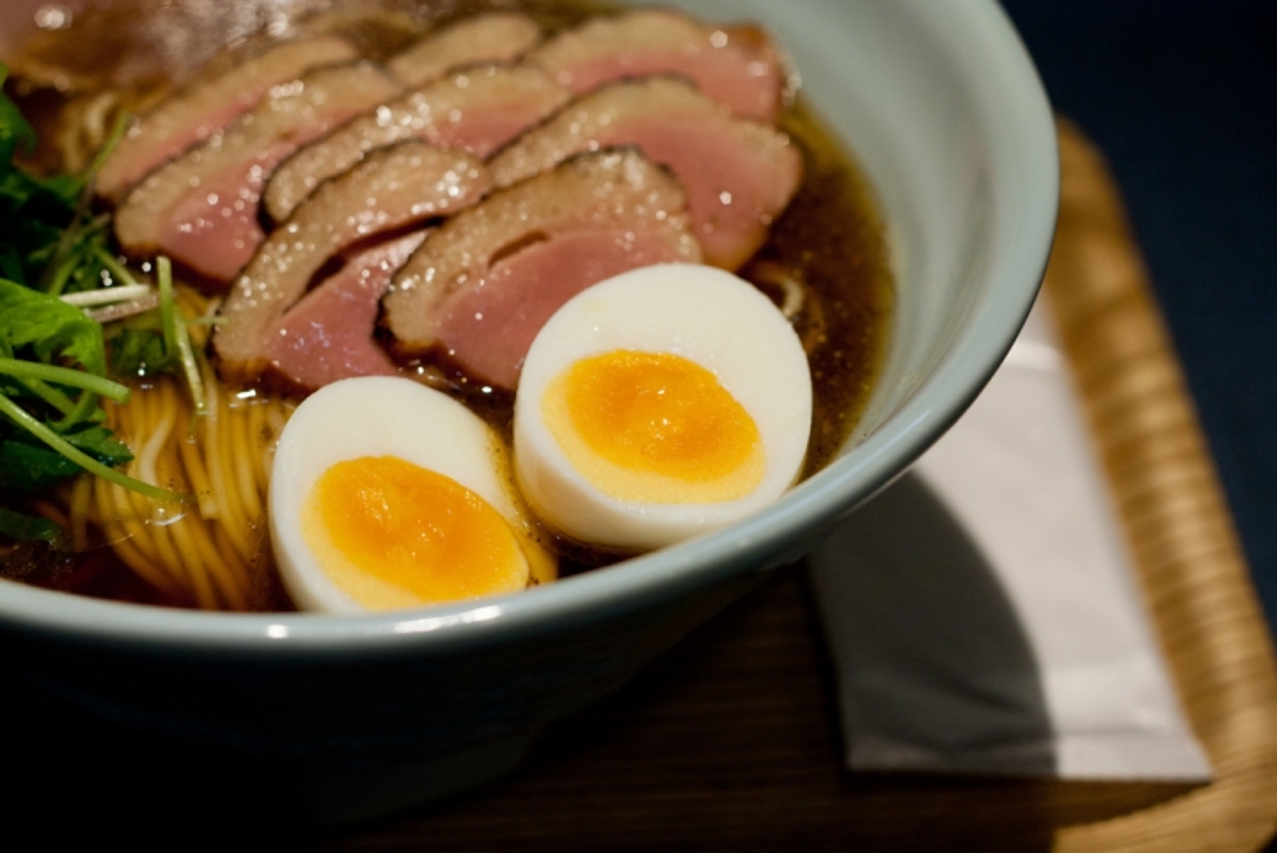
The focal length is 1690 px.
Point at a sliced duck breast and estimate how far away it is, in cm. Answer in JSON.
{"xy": [534, 259], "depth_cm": 30.4}
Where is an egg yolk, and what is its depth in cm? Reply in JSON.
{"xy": [408, 534], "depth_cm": 25.5}
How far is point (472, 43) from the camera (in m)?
0.35
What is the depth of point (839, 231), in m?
0.33
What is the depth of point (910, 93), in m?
0.31
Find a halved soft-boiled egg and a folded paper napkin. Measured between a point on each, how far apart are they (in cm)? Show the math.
Halved soft-boiled egg: pixel (660, 406), depth ≈ 27.0 cm
Folded paper napkin: pixel (1001, 602), depth ≈ 31.8 cm
Offset in the image plane ≈ 7.4 cm
Depth offset = 31.8 − 27.0 = 4.8 cm
Total distance = √(offset in the image plane² + depth offset²) = √(7.4² + 4.8²) = 8.8 cm
